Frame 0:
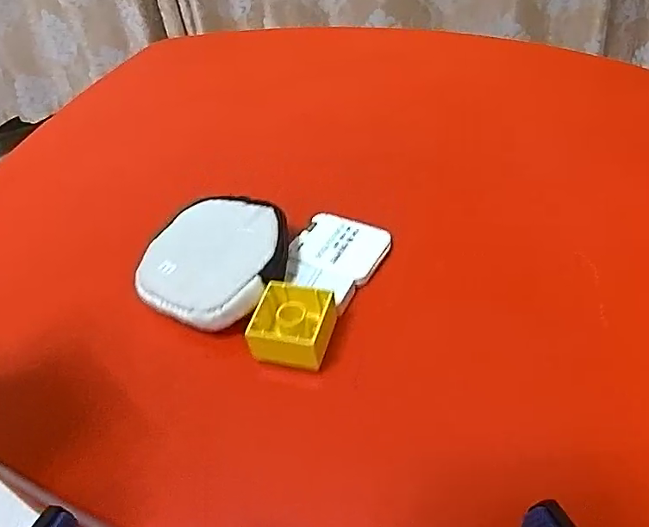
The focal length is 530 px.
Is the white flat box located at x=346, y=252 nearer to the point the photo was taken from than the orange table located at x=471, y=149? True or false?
true

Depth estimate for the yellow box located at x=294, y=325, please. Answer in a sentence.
The distance between the lens and the yellow box located at x=294, y=325 is 227 mm.

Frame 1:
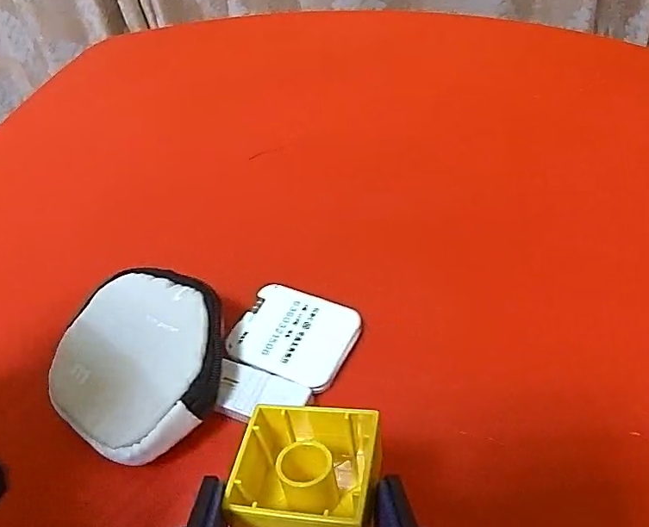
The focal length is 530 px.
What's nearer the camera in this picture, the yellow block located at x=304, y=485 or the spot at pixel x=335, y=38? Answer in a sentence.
Between the yellow block located at x=304, y=485 and the spot at pixel x=335, y=38, the one more in the foreground is the yellow block located at x=304, y=485.

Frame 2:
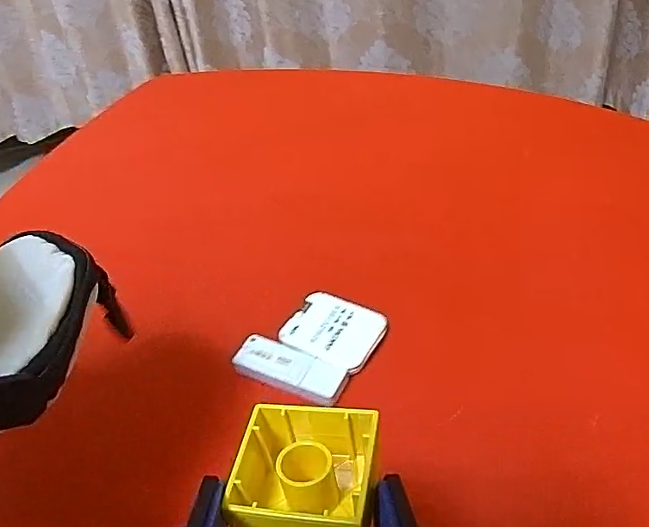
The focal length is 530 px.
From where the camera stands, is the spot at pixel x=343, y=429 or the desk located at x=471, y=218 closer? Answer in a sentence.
When the spot at pixel x=343, y=429 and the desk located at x=471, y=218 are compared by distance to the camera, the closer is the spot at pixel x=343, y=429.

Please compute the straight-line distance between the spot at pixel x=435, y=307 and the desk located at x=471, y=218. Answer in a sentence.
Between the spot at pixel x=435, y=307 and the desk located at x=471, y=218, the distance is 87 mm.

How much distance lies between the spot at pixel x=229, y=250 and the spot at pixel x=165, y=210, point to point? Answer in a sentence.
Taking depth into account, the spot at pixel x=229, y=250 and the spot at pixel x=165, y=210 are 79 mm apart.

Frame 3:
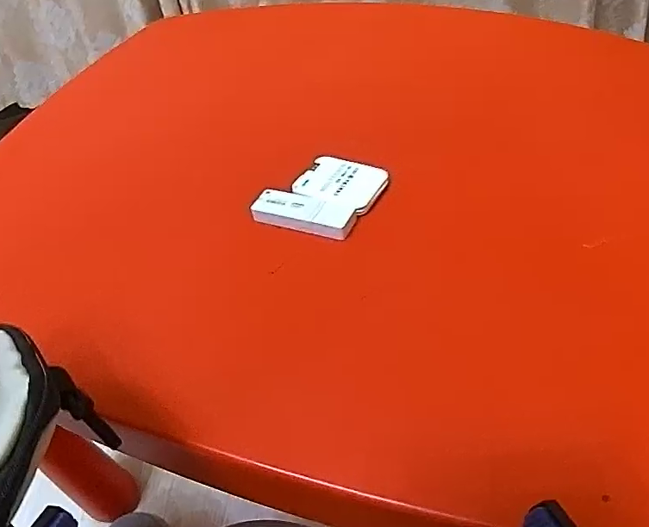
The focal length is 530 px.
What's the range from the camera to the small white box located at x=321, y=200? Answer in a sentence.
The small white box located at x=321, y=200 has a depth from the camera of 294 mm.

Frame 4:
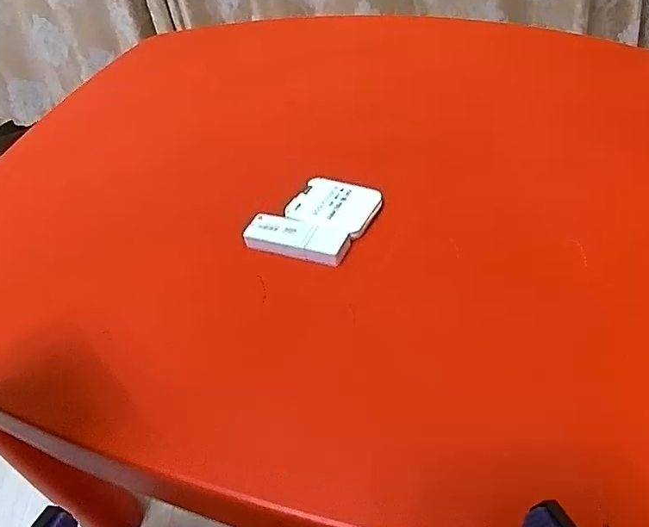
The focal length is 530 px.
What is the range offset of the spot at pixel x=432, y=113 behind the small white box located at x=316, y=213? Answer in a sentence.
The range offset of the spot at pixel x=432, y=113 beyond the small white box located at x=316, y=213 is 82 mm.

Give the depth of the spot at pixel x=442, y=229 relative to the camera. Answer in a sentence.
The camera sees the spot at pixel x=442, y=229 at a depth of 286 mm.

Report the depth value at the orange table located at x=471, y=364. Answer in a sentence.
The orange table located at x=471, y=364 sits 222 mm from the camera.

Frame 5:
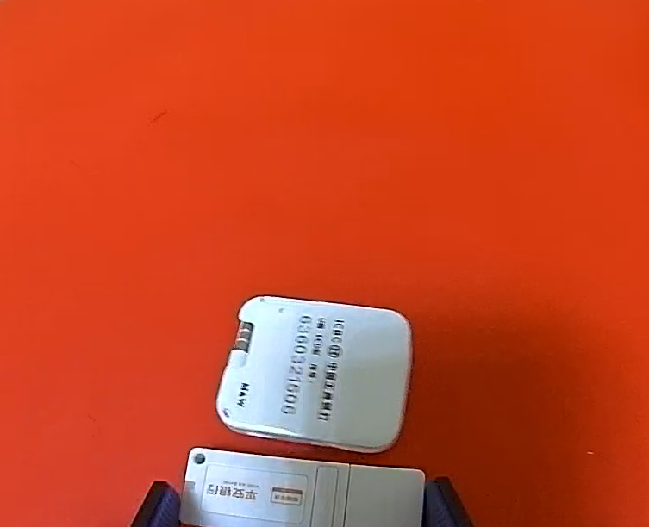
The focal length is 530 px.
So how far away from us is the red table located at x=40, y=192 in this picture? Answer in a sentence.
The red table located at x=40, y=192 is at a depth of 196 mm.

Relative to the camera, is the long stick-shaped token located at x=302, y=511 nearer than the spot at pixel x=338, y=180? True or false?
true

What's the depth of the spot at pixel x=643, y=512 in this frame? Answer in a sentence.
The camera sees the spot at pixel x=643, y=512 at a depth of 111 mm.

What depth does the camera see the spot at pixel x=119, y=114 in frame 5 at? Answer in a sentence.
The distance between the lens and the spot at pixel x=119, y=114 in frame 5 is 219 mm.

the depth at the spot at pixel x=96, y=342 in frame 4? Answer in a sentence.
From where the picture was taken, the spot at pixel x=96, y=342 in frame 4 is about 262 mm away.

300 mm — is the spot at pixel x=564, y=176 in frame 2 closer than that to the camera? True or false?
false

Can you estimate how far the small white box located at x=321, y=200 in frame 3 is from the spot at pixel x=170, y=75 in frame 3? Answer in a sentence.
The Euclidean distance from the spot at pixel x=170, y=75 in frame 3 to the small white box located at x=321, y=200 in frame 3 measures 280 mm.

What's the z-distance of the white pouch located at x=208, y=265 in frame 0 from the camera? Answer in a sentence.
The camera is separated from the white pouch located at x=208, y=265 in frame 0 by 261 mm.

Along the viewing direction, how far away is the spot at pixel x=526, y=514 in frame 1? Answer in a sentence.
The z-distance from the camera to the spot at pixel x=526, y=514 in frame 1 is 156 mm.

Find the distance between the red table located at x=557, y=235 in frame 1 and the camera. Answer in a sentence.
The distance from the camera to the red table located at x=557, y=235 in frame 1 is 239 mm.

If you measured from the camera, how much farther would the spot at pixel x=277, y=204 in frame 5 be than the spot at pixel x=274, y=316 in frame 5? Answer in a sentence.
The camera's distance to the spot at pixel x=277, y=204 in frame 5 is greater than its distance to the spot at pixel x=274, y=316 in frame 5 by 34 mm.

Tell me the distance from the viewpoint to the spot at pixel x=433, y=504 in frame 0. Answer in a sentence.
The picture puts the spot at pixel x=433, y=504 in frame 0 at a depth of 181 mm.

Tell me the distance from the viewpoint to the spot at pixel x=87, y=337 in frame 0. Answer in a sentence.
Looking through the camera, the spot at pixel x=87, y=337 in frame 0 is about 265 mm away.

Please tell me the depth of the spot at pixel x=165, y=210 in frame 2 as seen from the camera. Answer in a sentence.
The camera depth at the spot at pixel x=165, y=210 in frame 2 is 388 mm.

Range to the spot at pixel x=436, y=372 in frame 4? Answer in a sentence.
The spot at pixel x=436, y=372 in frame 4 sits 221 mm from the camera.

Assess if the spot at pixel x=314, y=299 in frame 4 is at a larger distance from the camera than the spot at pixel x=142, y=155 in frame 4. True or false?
false

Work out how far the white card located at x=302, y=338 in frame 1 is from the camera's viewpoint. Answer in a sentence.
The white card located at x=302, y=338 in frame 1 has a depth from the camera of 209 mm.

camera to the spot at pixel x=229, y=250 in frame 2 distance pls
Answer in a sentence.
The spot at pixel x=229, y=250 in frame 2 lies at roughly 343 mm from the camera.

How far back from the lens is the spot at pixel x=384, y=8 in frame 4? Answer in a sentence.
The picture puts the spot at pixel x=384, y=8 in frame 4 at a depth of 1168 mm.

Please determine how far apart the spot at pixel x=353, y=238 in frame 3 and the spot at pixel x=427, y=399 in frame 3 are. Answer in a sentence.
In the real scene, the spot at pixel x=353, y=238 in frame 3 and the spot at pixel x=427, y=399 in frame 3 are separated by 103 mm, point to point.

